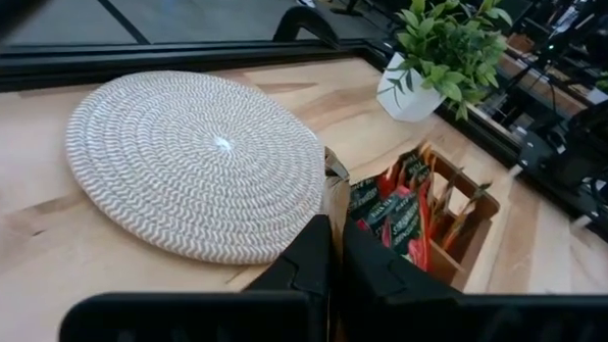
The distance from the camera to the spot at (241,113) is 12 inches.
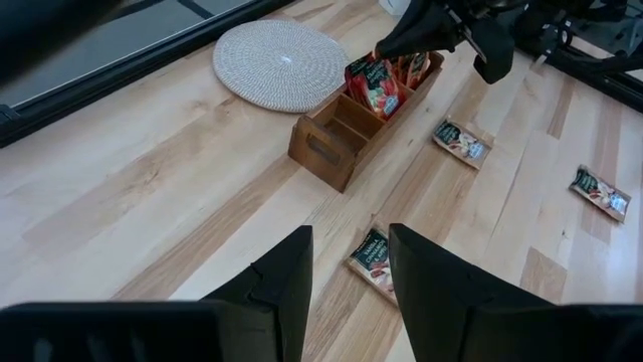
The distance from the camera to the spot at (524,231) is 15 inches.
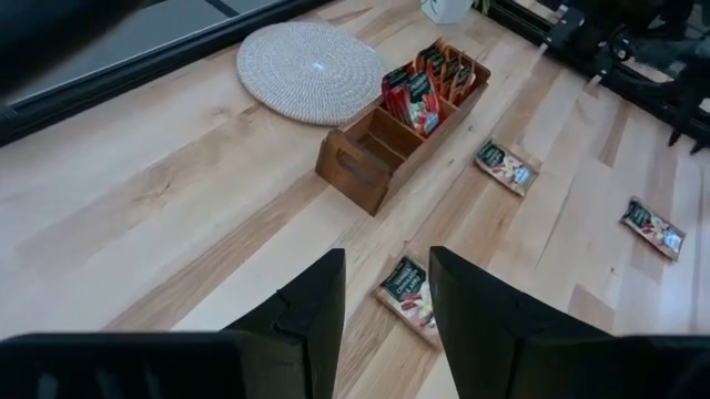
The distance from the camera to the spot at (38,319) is 10 inches.
